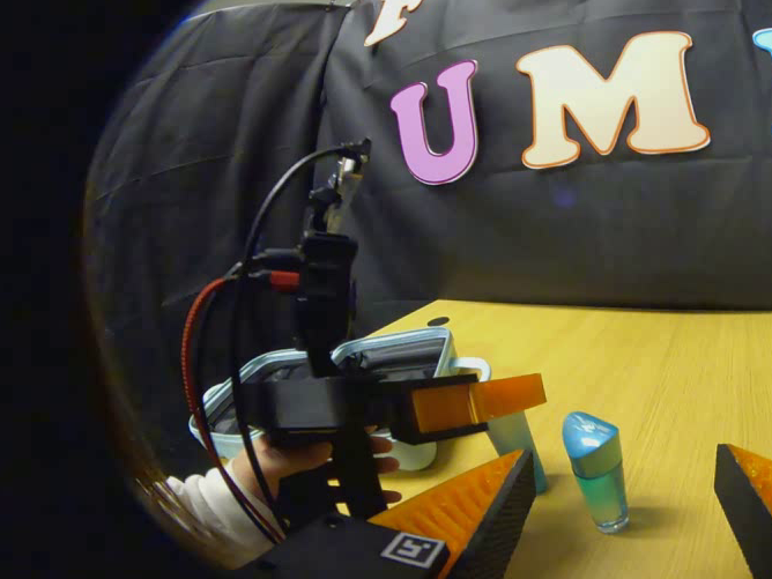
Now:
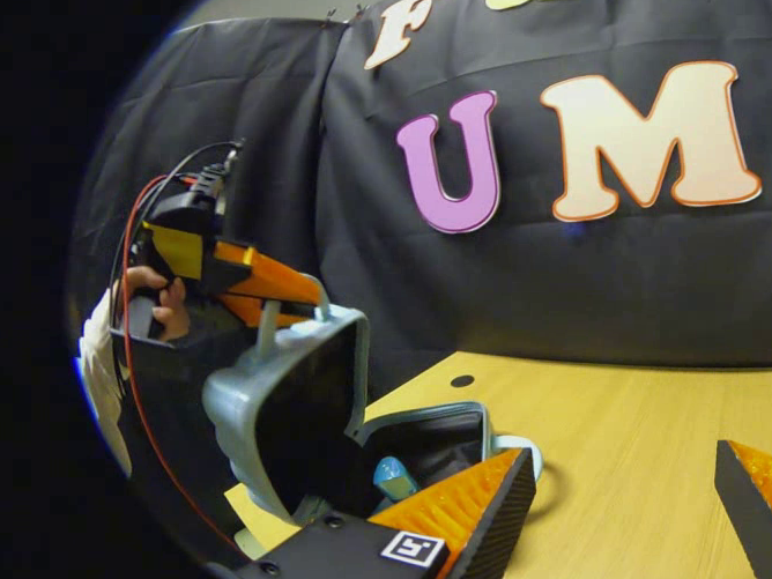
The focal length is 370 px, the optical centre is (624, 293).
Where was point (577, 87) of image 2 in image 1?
[548, 55]
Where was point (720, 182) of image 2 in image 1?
[672, 132]
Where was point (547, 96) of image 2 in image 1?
[522, 63]
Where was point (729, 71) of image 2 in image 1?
[685, 39]
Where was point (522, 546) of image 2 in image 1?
[462, 449]
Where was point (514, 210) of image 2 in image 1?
[490, 162]
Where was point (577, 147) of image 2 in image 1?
[545, 105]
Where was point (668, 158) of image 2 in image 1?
[625, 113]
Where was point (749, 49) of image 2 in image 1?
[705, 20]
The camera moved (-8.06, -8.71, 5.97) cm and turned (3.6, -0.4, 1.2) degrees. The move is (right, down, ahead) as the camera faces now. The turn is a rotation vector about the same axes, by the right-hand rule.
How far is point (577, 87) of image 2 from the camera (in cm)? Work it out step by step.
In image 1: (548, 55)
Lens distortion: too large to triangulate
Depth by eye ~ 62.8 cm
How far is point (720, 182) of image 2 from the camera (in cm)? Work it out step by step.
In image 1: (672, 132)
Lens distortion: too large to triangulate
Depth by eye ~ 60.4 cm
